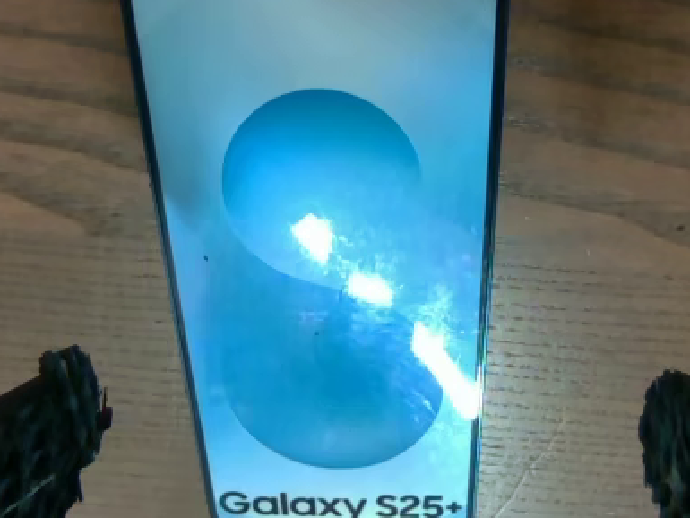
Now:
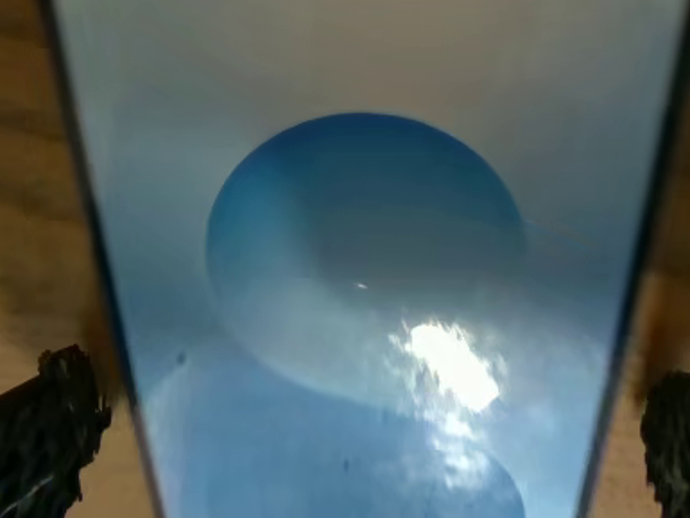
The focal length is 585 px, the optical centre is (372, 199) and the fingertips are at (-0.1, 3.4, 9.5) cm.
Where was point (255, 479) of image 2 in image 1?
[255, 347]
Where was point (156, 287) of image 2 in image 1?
[191, 208]
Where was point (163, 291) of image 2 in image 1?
[195, 210]
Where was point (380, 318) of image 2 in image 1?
[333, 225]
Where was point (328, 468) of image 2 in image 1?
[304, 337]
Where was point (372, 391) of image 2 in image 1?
[331, 278]
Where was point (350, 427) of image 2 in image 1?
[317, 305]
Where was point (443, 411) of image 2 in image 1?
[379, 292]
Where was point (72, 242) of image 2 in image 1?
[136, 183]
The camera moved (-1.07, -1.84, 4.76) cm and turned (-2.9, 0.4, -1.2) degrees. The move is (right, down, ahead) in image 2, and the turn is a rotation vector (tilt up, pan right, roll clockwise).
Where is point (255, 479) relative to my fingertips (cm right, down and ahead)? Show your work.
Same point in image 1: (255, 347)
Lens distortion: small
Corrected for the turn = (255, 347) rotated by (2.9, -0.4, 1.2) degrees = (249, 314)
Parallax in y = 314 - 479 = -165 px
Pixels from centre = 314 - 199 = 115 px
Depth = (focal length · move down - pixels from centre · move ahead) / parallax = (585 · (-1.84) - 115 · 4.76) / (-165) = (-1076.4 - 547.4) / (-165) = -1623.8 / (-165) = 9.8 cm
Right of the camera = (x - centre x) · depth / focal length = (255 - 372) · 9.8 / 585 = -2.0 cm
Down from the camera = (y - centre y) · depth / focal length = (479 - 199) · 9.8 / 585 = 4.7 cm
From the fingertips = (right, down, depth) - fingertips = (-2.0, 4.7, 9.8) - (-0.1, 3.4, 9.5) = (-1.9, 1.3, 0.3) cm
Between the fingers? maybe
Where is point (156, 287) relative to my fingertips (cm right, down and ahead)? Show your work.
Same point in image 1: (191, 208)
Lens distortion: small
Corrected for the turn = (191, 208) rotated by (2.9, -0.4, 1.2) degrees = (187, 175)
Parallax in y = 175 - 287 = -112 px
Pixels from centre = 175 - 199 = -24 px
Depth = (focal length · move down - pixels from centre · move ahead) / parallax = (585 · (-1.84) - (-24) · 4.76) / (-112) = (-1076.4 - (-114.24)) / (-112) = -962.16 / (-112) = 8.6 cm
Right of the camera = (x - centre x) · depth / focal length = (156 - 372) · 8.6 / 585 = -3.2 cm
Down from the camera = (y - centre y) · depth / focal length = (287 - 199) · 8.6 / 585 = 1.3 cm
From the fingertips = (right, down, depth) - fingertips = (-3.2, 1.3, 8.6) - (-0.1, 3.4, 9.5) = (-3.1, -2.1, -0.9) cm
Between the fingers? no
